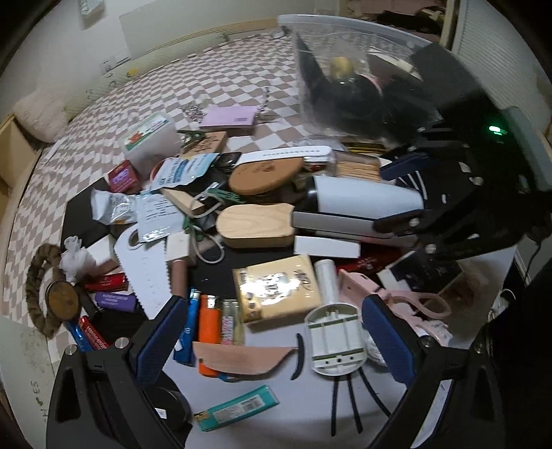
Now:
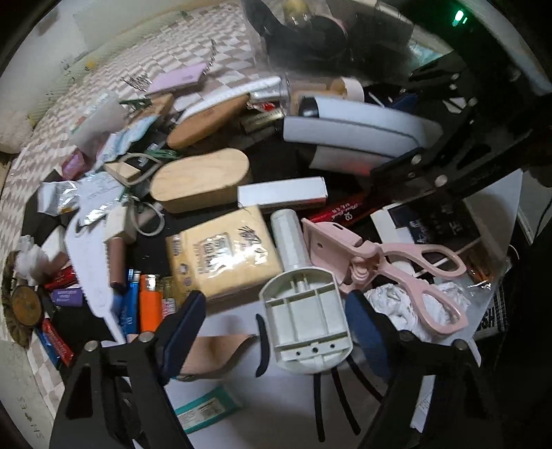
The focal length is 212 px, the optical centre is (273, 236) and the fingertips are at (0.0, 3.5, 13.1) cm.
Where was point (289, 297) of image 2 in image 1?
[324, 323]
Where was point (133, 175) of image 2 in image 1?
[197, 208]
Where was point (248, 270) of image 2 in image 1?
[299, 301]
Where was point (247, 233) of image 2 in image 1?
[300, 275]
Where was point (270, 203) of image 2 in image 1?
[320, 255]
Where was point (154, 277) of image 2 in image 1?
[214, 297]
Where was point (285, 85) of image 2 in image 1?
[333, 154]
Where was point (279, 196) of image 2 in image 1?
[326, 250]
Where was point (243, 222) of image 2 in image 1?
[297, 266]
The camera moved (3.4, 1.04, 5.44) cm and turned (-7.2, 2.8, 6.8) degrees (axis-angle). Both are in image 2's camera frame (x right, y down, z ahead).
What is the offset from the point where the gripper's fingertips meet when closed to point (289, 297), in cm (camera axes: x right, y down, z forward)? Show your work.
In image 1: (324, 323)
Lens distortion: too large to triangulate
Depth: about 12.7 cm
Right of the camera: about 1.0 cm
Down from the camera: about 3.8 cm
Offset = (right, down, depth) - fingertips = (1.0, 3.8, 12.7) - (0.0, 3.5, 13.1) = (1.0, 0.3, -0.4) cm
If I closed now, would that point be between the fingertips? yes
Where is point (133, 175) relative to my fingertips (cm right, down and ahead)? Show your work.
In image 1: (197, 208)
Lens distortion: too large to triangulate
Depth: about 16.8 cm
Right of the camera: about -13.7 cm
Down from the camera: about -6.0 cm
Offset = (right, down, depth) - fingertips = (-13.7, -6.0, 16.8) - (0.0, 3.5, 13.1) = (-13.7, -9.5, 3.7) cm
If I closed now, would that point be between the fingertips? no
